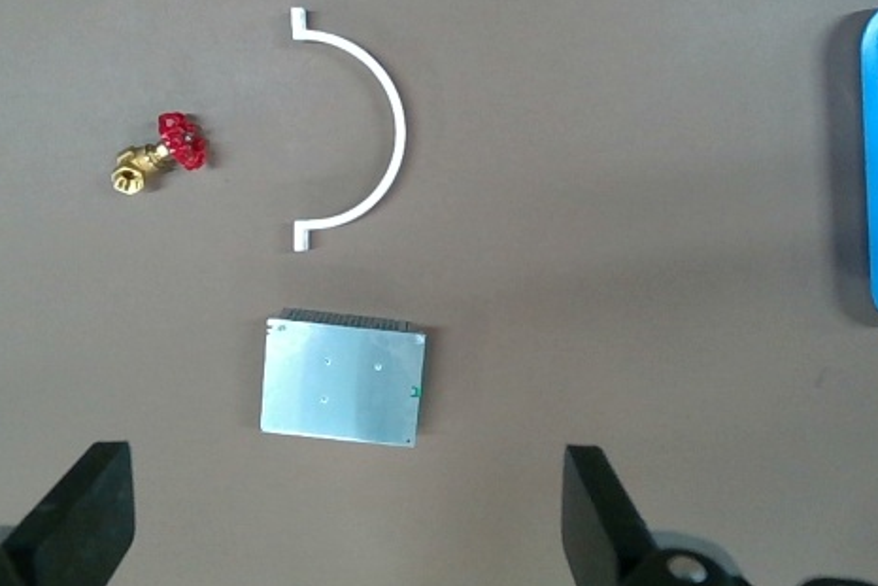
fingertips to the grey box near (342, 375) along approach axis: 17.0 inches.
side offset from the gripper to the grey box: Left 1.3 inches.
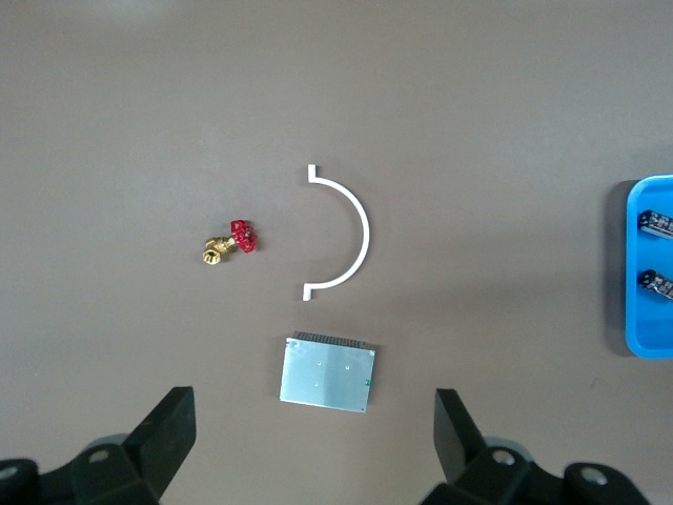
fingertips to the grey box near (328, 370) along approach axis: 16.7 inches.
